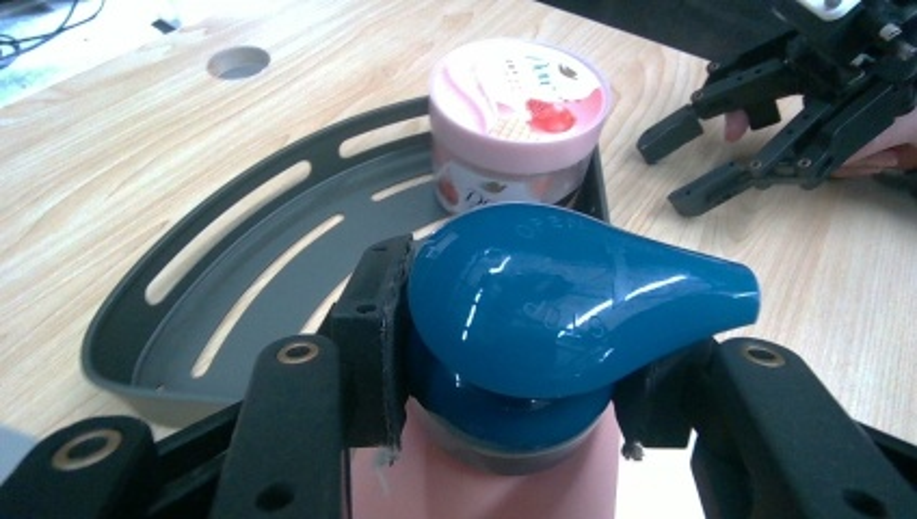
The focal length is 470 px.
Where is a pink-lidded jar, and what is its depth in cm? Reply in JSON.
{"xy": [520, 96], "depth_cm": 24.3}
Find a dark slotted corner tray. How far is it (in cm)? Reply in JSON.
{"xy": [148, 338], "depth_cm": 22.7}
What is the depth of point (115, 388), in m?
0.177
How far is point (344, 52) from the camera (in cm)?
39.7
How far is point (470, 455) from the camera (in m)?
0.090
